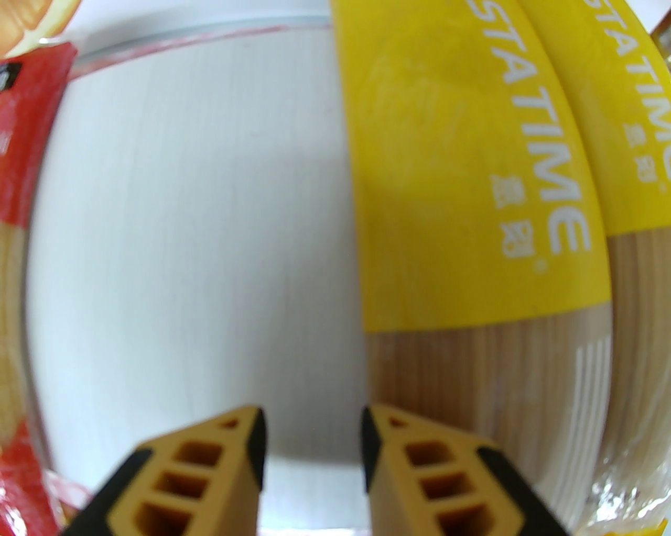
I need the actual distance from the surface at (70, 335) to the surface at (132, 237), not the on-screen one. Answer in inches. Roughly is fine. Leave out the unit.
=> 2
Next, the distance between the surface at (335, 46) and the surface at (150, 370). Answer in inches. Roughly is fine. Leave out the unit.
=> 6
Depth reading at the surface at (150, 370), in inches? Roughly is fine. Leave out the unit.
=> 4
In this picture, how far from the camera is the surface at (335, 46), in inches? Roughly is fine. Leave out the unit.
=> 5
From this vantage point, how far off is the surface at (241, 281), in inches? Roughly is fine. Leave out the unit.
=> 4
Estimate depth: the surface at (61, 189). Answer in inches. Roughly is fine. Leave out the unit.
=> 5
